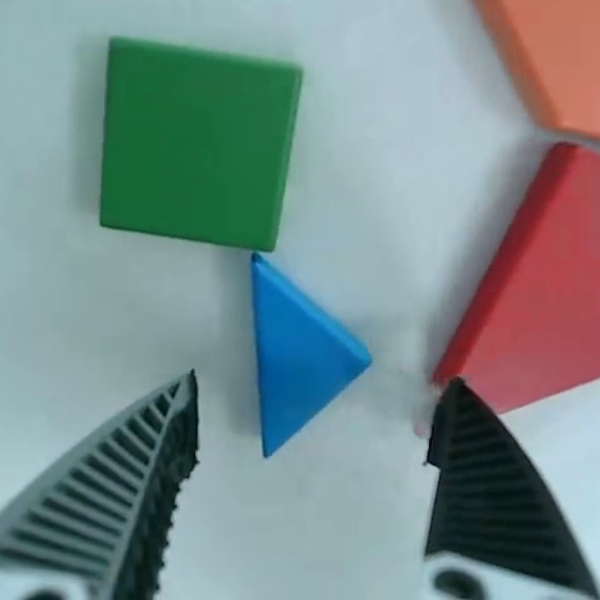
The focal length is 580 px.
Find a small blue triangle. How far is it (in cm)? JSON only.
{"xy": [300, 353], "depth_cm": 12.6}
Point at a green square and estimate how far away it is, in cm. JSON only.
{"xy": [201, 144], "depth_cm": 10.8}
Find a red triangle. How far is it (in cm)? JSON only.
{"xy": [558, 298], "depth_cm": 11.6}
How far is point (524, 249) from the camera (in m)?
0.11
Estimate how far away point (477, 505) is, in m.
0.09
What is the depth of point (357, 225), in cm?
12.2
